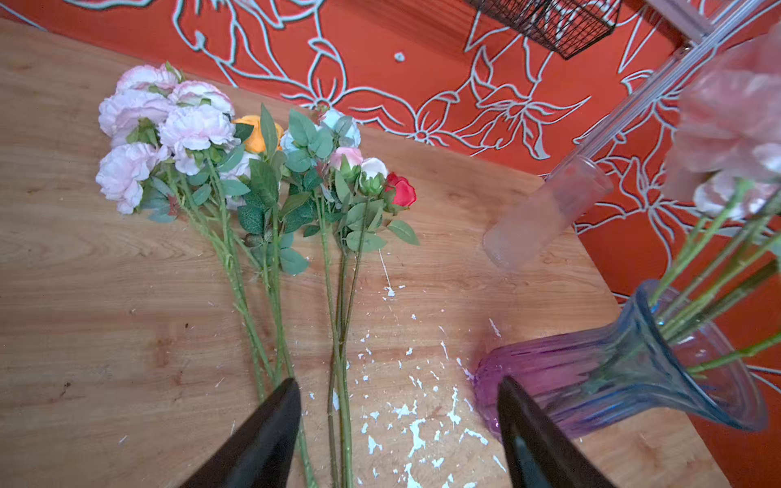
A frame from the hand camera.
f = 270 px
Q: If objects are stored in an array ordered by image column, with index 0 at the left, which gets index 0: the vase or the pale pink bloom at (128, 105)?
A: the pale pink bloom
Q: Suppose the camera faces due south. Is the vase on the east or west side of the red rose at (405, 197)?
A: west
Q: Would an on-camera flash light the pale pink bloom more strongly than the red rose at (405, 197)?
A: yes
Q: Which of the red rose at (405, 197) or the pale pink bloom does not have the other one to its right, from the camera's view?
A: the red rose
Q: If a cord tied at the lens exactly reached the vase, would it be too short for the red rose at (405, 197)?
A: yes
